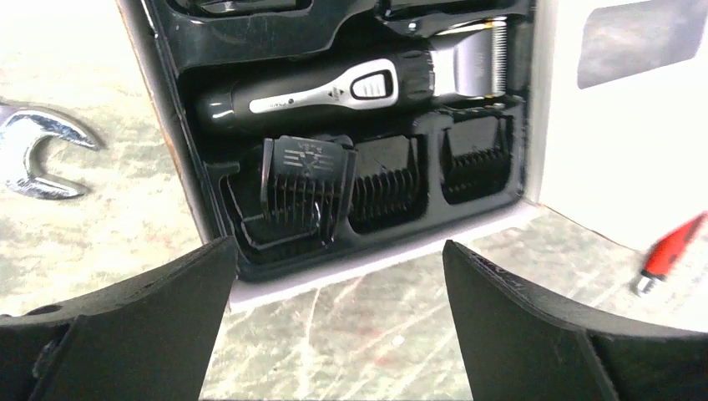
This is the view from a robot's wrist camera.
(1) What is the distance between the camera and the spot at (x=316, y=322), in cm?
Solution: About 29.2 centimetres.
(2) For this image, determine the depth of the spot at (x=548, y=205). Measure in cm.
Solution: About 24.4 centimetres.
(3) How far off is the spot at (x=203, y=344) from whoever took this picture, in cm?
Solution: About 11.7 centimetres.
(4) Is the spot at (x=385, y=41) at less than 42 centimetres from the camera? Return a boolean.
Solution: True
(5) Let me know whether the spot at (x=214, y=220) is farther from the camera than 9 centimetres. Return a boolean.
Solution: True
